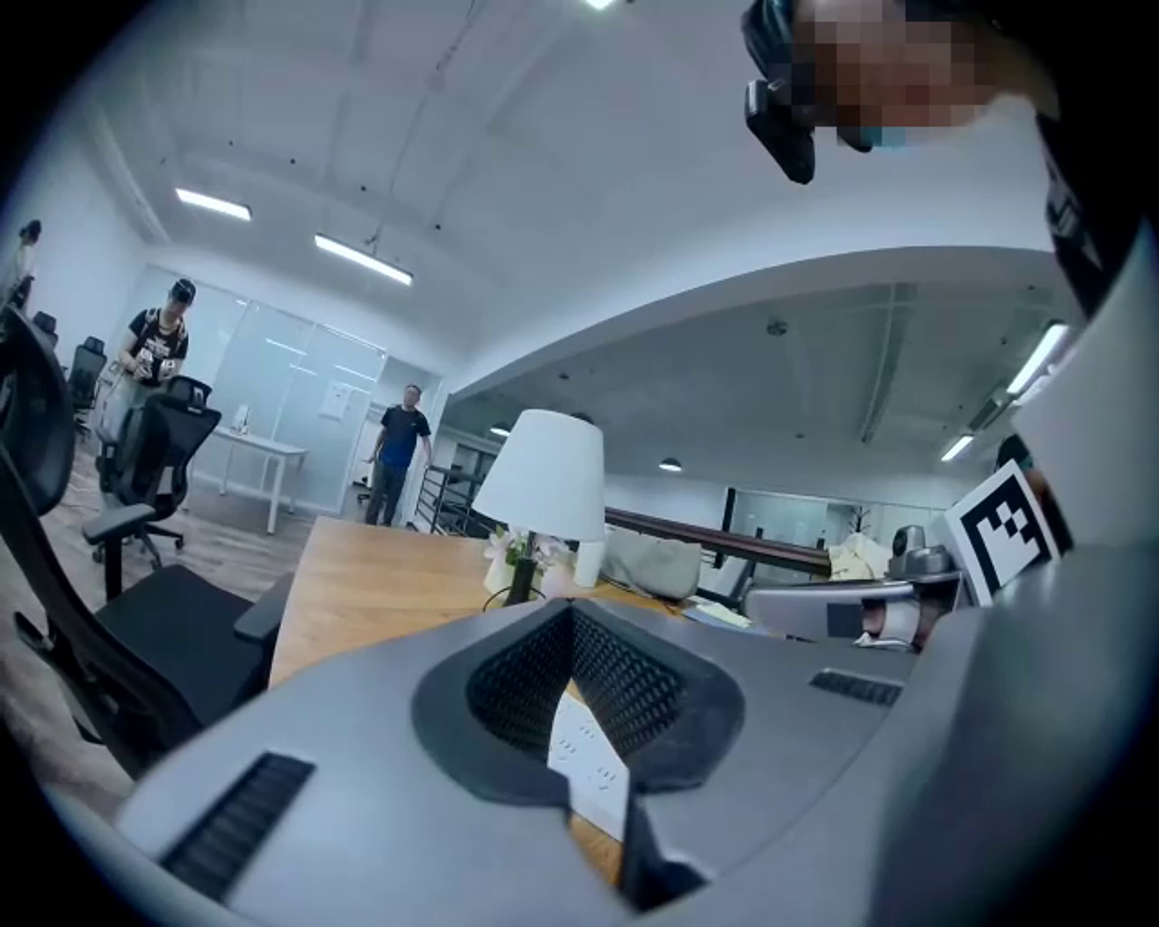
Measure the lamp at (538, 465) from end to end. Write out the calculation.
True size ≈ 17.2 cm
Endpoints: (538, 411), (538, 533)
Apparent size = 533 - 411 = 122 px
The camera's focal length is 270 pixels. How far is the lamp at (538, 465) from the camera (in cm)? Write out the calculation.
Distance from the camera = focal length * true size / apparent size = 270 * 17.2 / 122 = 38.1 cm
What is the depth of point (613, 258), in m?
1.879
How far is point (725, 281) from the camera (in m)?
1.079
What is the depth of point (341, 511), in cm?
310.1
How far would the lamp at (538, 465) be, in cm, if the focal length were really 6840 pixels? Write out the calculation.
Distance from the camera = focal length * true size / apparent size = 6840 * 17.2 / 122 = 964.3 cm
